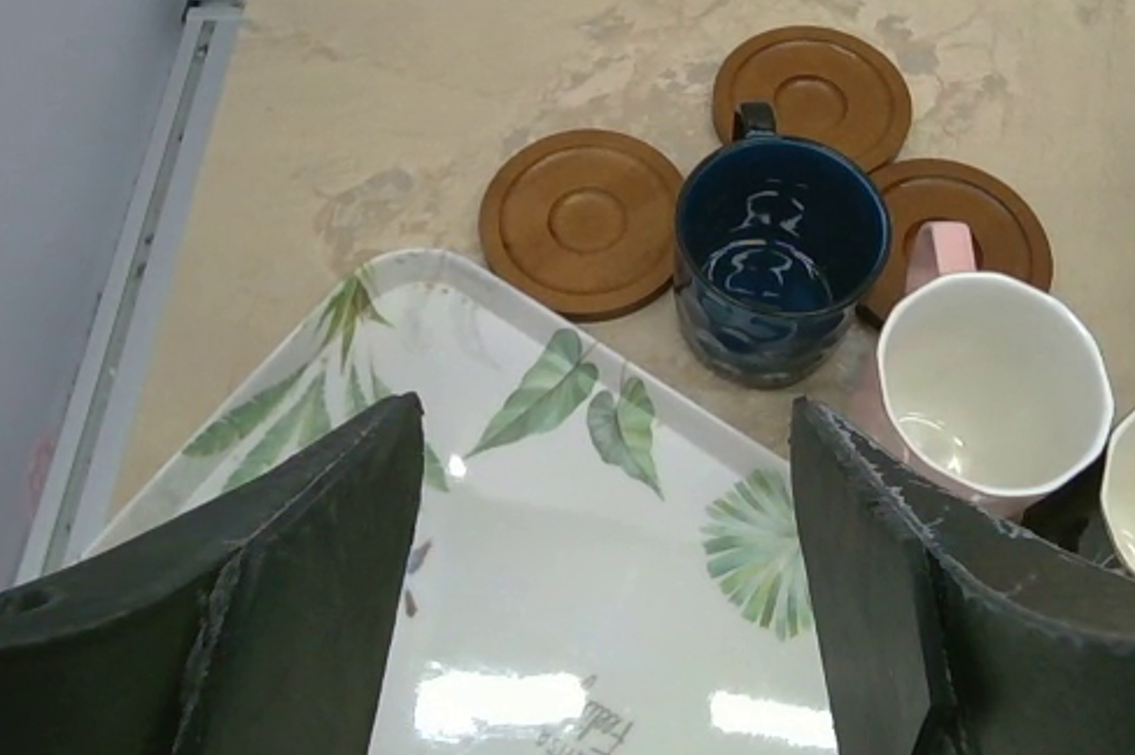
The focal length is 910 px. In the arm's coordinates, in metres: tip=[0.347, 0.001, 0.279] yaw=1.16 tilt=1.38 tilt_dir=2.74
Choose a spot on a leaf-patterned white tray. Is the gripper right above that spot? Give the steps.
Leaf-patterned white tray: pixel (604, 655)
Spot straight below the gripper: (632, 649)
Error right in the picture ≈ -0.011 m
Error up in the picture ≈ -0.003 m
Picture right, in the arm's axes = (cos(yaw), sin(yaw)) = (cos(1.16), sin(1.16)) = (0.399, 0.917)
Picture up, in the arm's axes = (-sin(yaw), cos(yaw)) = (-0.917, 0.399)
Move = error right × picture right + error up × picture up = -0.011 × (0.399, 0.917) + (-0.003) × (-0.917, 0.399) = (-0.002, -0.011) m
Goal = tip + move = (0.347, 0.001) + (-0.002, -0.011) = (0.345, -0.010) m
Length of the move = √((-0.002)² + (-0.011)²) = 0.011 m
Lined up (within 0.02 m)? 0.011 < 0.02, so yes
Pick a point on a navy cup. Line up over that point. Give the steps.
Navy cup: pixel (781, 222)
Spot straight below the gripper: (632, 649)
Error right in the picture ≈ 0.069 m
Error up in the picture ≈ 0.180 m
Picture right, in the arm's axes = (cos(yaw), sin(yaw)) = (cos(1.16), sin(1.16)) = (0.399, 0.917)
Picture up, in the arm's axes = (-sin(yaw), cos(yaw)) = (-0.917, 0.399)
Move = error right × picture right + error up × picture up = 0.069 × (0.399, 0.917) + 0.180 × (-0.917, 0.399) = (-0.138, 0.135) m
Goal = tip + move = (0.347, 0.001) + (-0.138, 0.135) = (0.209, 0.136) m
Length of the move = √((-0.138)² + 0.135²) = 0.193 m
Lined up already (within 0.02 m)? 0.193 ≥ 0.02, so no
